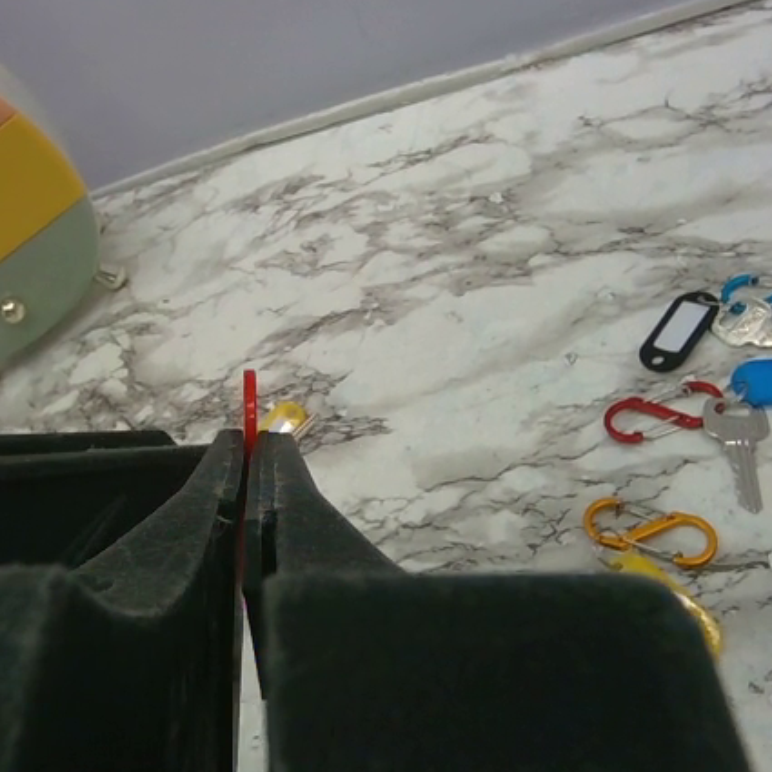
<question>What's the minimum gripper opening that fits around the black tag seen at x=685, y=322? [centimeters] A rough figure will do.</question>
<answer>Just about 2 cm.</answer>
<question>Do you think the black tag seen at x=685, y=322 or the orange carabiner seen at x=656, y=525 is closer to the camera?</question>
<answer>The orange carabiner, by the look of it.</answer>
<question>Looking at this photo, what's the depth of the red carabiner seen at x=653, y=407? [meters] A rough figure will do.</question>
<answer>Approximately 0.33 m.</answer>
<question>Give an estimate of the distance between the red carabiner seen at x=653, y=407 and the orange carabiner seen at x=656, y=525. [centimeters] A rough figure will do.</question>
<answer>6 cm</answer>
